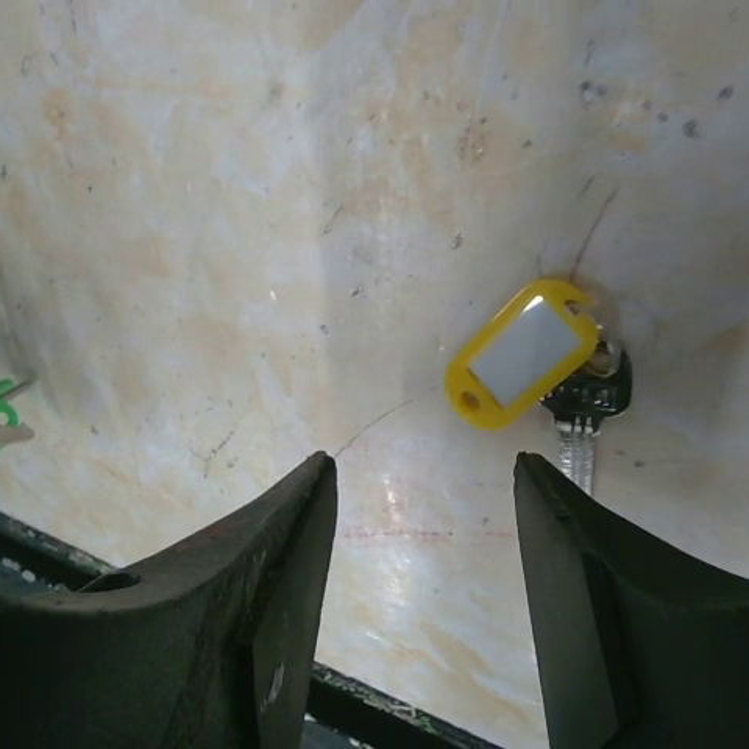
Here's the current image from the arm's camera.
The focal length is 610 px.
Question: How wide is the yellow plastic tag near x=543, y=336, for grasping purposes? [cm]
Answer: 2.1 cm

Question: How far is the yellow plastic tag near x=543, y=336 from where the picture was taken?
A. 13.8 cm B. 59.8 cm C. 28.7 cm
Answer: A

